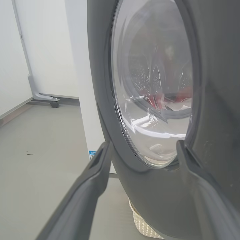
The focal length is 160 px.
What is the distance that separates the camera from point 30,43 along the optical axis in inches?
36.64

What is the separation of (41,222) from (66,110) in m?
0.66

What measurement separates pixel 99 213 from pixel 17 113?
72.9cm

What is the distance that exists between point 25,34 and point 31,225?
35.31 inches

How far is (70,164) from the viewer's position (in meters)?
0.66

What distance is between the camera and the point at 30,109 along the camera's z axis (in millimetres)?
984

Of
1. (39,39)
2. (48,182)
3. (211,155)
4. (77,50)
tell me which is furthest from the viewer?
(39,39)

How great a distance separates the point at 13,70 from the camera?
919 mm

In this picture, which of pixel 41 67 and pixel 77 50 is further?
pixel 41 67

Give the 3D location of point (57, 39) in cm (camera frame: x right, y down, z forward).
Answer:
(-31.6, -41.2, 88.9)

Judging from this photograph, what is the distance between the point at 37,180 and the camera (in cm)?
58.2

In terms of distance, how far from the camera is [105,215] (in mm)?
493

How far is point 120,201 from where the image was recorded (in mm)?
535

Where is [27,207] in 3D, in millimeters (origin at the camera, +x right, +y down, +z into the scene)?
(-271, 256, 496)

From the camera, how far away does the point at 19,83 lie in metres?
0.97

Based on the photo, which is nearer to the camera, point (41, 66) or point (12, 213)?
point (12, 213)

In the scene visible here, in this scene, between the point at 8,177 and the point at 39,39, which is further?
the point at 39,39

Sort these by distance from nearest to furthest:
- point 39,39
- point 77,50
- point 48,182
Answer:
point 77,50 < point 48,182 < point 39,39

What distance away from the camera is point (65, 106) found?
106.4 centimetres

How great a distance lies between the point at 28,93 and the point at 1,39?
0.31 m

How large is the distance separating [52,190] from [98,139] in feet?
0.75

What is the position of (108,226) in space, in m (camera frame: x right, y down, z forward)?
(-0.034, 0.310, 0.463)

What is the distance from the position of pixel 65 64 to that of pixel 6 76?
29.4cm
